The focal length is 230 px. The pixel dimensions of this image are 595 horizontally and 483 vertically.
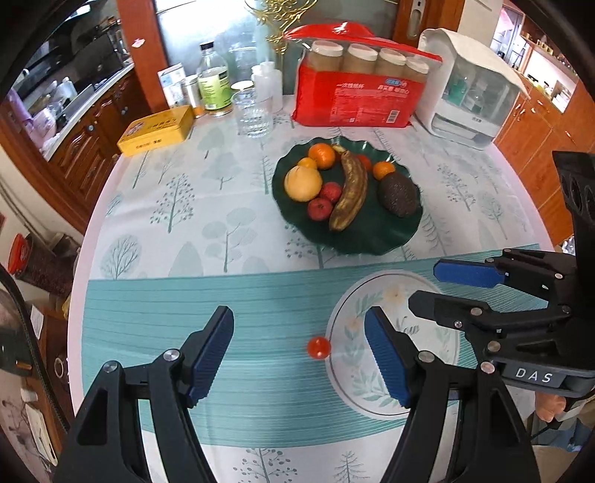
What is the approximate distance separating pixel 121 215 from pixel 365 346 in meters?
0.467

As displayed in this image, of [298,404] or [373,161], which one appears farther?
[373,161]

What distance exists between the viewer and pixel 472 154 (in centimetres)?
44.8

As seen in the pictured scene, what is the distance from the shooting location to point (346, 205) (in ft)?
1.003

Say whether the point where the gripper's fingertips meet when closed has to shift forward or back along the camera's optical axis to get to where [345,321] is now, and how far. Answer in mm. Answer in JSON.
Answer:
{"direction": "forward", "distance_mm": 143}

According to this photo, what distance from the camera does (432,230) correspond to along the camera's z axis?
0.335 metres

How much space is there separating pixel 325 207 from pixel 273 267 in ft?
0.357

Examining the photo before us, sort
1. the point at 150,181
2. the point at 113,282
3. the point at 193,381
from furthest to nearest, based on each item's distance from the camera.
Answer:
the point at 150,181 → the point at 113,282 → the point at 193,381

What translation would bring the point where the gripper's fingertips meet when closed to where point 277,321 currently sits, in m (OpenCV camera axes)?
(-0.023, 0.051, 0.142)

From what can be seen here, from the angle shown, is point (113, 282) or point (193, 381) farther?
point (113, 282)

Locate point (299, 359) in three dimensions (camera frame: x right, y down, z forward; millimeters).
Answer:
(4, 129, 252)

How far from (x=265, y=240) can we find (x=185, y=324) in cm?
16.1

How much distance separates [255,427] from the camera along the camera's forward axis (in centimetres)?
21.2

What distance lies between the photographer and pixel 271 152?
0.404 m

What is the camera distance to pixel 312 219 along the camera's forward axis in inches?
12.45

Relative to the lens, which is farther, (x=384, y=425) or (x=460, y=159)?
(x=460, y=159)

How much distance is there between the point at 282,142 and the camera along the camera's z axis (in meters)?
0.419

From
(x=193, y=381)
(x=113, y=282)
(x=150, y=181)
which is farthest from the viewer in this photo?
(x=150, y=181)

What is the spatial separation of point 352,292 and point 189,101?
1.844 ft

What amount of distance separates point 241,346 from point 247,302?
57mm

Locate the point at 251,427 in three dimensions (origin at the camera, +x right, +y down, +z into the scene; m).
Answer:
(-0.054, 0.211, 0.212)

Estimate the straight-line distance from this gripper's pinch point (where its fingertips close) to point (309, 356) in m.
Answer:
0.154

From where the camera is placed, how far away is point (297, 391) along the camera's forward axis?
0.235 meters

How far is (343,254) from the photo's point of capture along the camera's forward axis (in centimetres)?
31.4

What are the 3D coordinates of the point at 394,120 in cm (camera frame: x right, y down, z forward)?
(22.9, -30.8, 43.5)

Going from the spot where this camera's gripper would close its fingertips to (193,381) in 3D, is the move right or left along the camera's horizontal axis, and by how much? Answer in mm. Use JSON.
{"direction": "left", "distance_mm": 37}

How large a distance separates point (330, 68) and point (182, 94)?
379mm
